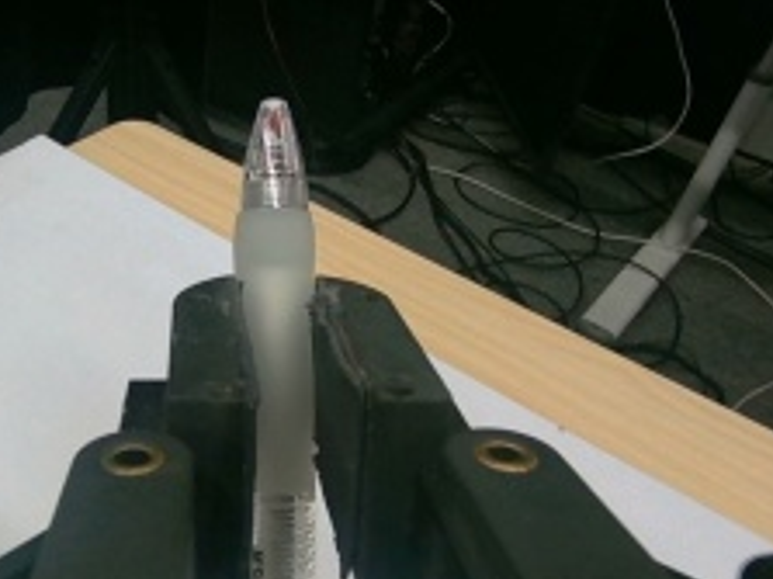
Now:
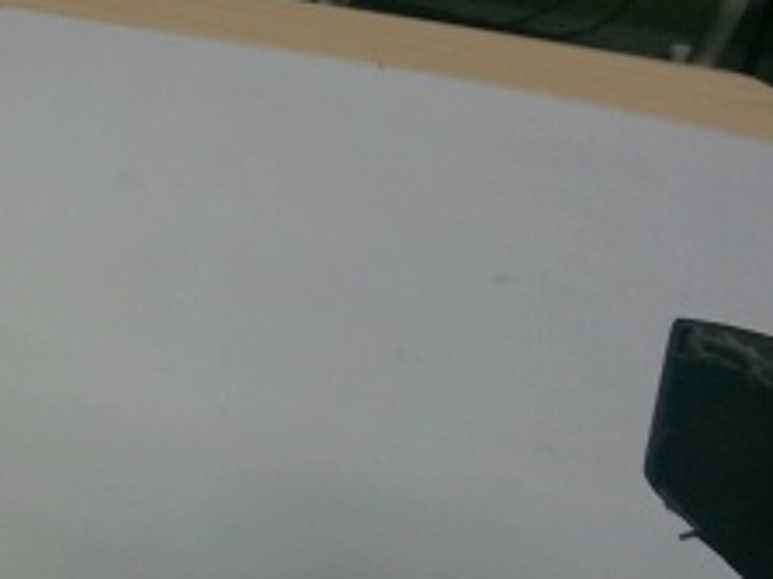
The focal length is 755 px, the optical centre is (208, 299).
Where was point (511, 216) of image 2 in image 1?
out of view
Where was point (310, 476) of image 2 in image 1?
out of view
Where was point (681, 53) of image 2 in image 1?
out of view
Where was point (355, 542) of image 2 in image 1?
out of view
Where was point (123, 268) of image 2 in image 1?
out of view
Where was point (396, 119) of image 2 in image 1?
out of view
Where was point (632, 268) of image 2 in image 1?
out of view
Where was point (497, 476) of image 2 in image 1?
out of view
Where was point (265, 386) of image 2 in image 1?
out of view
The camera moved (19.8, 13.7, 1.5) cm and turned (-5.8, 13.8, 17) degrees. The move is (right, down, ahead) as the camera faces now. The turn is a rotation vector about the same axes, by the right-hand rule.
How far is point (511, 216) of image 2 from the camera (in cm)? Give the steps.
In image 1: out of view, so can't triangulate
Estimated depth ≈ 27.8 cm
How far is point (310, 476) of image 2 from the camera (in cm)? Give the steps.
In image 1: out of view, so can't triangulate
Estimated depth ≈ 20.9 cm
